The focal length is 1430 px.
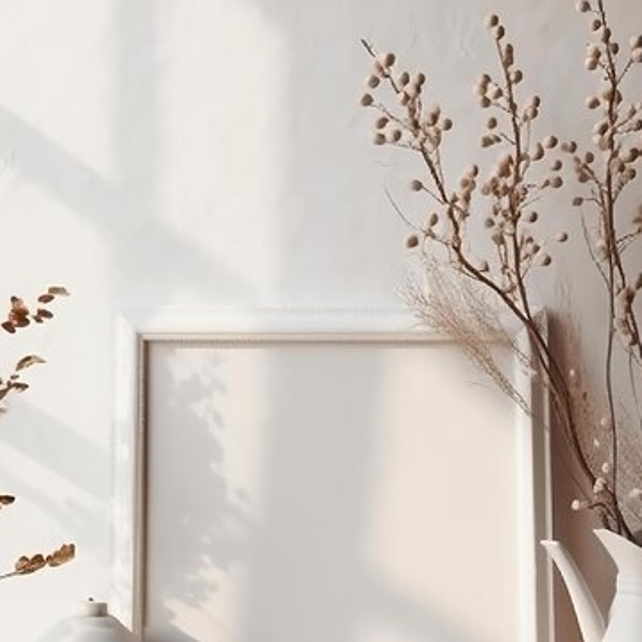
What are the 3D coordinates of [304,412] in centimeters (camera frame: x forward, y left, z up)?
(225, 3, -14)

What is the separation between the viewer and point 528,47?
2.30 meters

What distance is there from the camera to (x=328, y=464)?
7.38 feet

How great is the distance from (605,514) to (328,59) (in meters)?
0.83

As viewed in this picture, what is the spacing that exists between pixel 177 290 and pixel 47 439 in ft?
1.02

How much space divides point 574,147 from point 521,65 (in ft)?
1.03

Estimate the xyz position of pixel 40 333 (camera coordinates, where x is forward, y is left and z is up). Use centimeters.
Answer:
(225, 44, -2)

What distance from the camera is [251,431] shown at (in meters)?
2.25

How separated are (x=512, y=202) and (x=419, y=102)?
26 centimetres

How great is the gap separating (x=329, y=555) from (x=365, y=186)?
0.58 meters

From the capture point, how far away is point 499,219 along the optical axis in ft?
7.34

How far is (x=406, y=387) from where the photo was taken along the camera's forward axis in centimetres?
226

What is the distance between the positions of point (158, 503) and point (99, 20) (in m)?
0.77

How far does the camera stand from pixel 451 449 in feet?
7.39

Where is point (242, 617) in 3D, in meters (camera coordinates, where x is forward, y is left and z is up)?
(2.23, 0.12, -0.46)

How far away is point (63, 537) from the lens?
7.32 feet

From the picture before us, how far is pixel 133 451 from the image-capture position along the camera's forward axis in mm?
2217

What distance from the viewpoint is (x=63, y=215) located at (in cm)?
227
